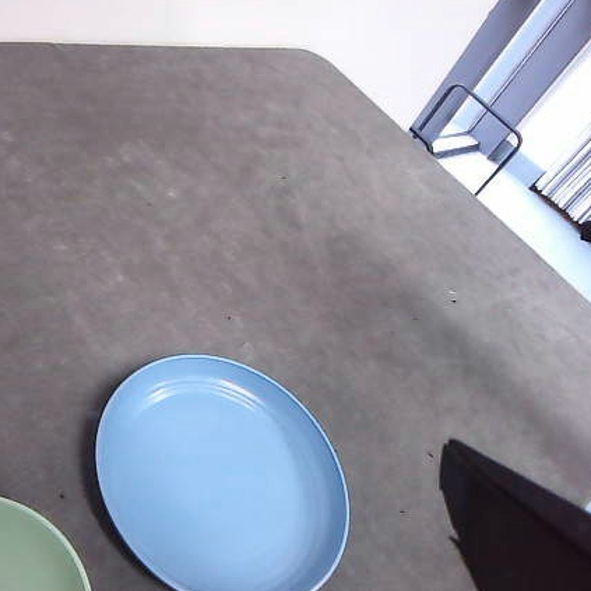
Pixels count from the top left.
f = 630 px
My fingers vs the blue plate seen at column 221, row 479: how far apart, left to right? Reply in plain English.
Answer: Lining my fingers up with the blue plate seen at column 221, row 479 takes a sideways move of 0.8 cm right.
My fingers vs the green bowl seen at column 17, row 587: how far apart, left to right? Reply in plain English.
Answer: Lining my fingers up with the green bowl seen at column 17, row 587 takes a sideways move of 11.3 cm left.
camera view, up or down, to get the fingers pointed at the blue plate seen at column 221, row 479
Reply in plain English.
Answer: In the wrist camera frame, the gripper points at the blue plate seen at column 221, row 479 by going down.
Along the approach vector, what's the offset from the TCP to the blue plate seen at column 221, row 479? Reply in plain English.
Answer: For the fingertips to be even with the blue plate seen at column 221, row 479, the arm must advance 29.4 cm.
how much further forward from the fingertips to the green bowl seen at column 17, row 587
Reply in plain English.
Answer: Looking down the gripper's axis, the fingertips are behind the green bowl seen at column 17, row 587 by 18.7 cm.
